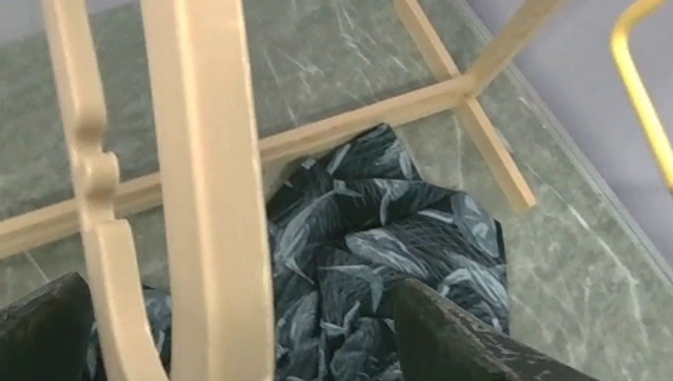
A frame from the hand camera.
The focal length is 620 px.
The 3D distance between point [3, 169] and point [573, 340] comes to 53.5 cm.
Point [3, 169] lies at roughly 49.5 cm from the camera.
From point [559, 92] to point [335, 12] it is 27.0 cm.
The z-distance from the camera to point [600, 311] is 61.7 cm.
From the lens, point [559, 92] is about 72.9 cm away.
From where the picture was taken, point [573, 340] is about 59.5 cm away.
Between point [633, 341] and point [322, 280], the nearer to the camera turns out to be point [322, 280].
